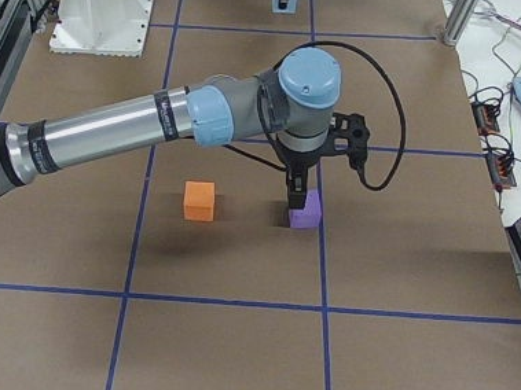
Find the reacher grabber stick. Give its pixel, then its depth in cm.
(485, 7), 168.0 cm
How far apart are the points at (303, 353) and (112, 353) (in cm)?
36.0
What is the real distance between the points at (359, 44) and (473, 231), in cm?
60.7
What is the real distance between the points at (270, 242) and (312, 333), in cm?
20.3
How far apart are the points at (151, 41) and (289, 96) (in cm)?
89.6
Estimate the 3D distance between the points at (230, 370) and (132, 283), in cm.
25.7
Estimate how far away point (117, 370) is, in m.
0.94
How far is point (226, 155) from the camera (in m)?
1.21
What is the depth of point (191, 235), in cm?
109.3
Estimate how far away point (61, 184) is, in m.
1.16
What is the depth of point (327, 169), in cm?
119.1
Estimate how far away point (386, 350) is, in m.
0.96
